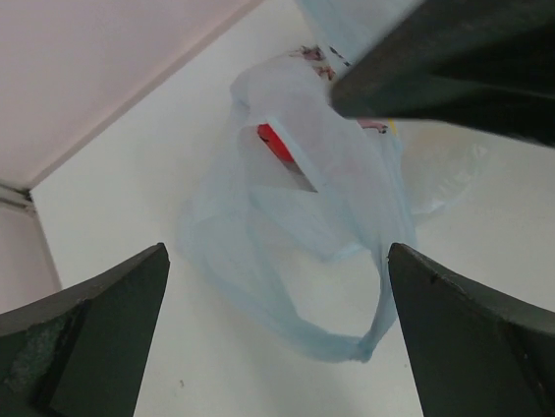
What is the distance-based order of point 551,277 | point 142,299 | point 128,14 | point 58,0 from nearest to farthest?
point 142,299, point 551,277, point 58,0, point 128,14

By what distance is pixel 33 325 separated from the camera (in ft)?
0.248

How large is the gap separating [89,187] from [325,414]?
1.432 ft

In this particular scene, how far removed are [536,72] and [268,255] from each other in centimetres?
37.4

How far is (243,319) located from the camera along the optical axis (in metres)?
0.425

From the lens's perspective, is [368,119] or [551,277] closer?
[368,119]

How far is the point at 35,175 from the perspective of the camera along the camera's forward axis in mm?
607

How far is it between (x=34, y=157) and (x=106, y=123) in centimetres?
12.3

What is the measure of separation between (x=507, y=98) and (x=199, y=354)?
1.356ft

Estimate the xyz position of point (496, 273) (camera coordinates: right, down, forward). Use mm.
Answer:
(207, 62, 358)

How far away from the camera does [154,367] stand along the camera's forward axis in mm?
442

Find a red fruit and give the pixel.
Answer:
(276, 141)

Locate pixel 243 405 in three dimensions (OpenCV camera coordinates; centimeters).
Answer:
(-3.6, 20.6, 39.8)

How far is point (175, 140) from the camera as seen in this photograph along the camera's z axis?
52.9cm

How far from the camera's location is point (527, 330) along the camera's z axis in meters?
0.069

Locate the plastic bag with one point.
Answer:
(298, 226)

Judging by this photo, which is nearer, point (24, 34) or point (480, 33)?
point (480, 33)

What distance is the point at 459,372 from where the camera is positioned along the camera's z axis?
92mm

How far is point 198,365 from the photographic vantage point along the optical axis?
0.426 m
